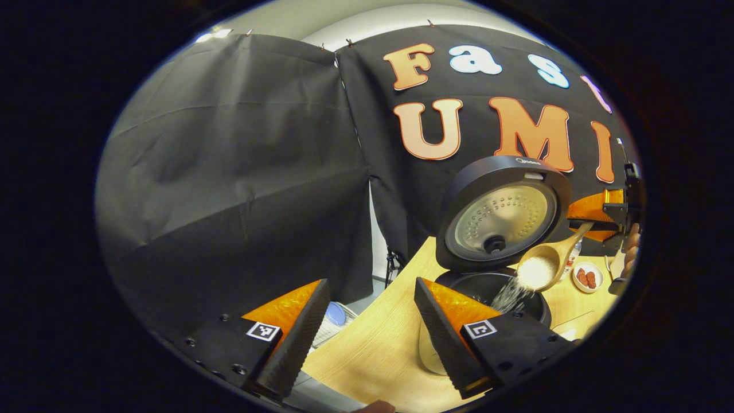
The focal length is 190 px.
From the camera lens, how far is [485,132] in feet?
1.890

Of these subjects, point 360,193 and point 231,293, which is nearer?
point 231,293

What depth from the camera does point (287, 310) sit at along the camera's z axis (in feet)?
0.296

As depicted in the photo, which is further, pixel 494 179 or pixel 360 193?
pixel 360 193

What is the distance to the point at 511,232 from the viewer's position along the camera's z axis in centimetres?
24.7

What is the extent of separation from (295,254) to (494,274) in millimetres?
671

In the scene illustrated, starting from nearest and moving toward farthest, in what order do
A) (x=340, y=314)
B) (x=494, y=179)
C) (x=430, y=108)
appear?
(x=494, y=179)
(x=430, y=108)
(x=340, y=314)

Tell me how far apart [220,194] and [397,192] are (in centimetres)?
90.9

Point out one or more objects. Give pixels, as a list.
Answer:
- black rice cooker (519, 295)
- wooden spoon (545, 264)

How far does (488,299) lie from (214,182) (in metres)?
0.794

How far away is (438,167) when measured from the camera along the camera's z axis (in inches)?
31.61

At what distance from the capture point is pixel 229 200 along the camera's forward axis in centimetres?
43.6

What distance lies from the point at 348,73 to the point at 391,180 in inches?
34.26

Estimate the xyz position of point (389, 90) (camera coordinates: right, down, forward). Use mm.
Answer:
(121, -742, 817)

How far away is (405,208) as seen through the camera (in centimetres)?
110.0

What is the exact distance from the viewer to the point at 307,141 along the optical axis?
2.308 feet

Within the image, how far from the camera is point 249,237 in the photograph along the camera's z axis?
0.500 meters

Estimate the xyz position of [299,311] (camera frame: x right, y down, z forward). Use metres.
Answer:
(-0.042, 0.072, 0.090)
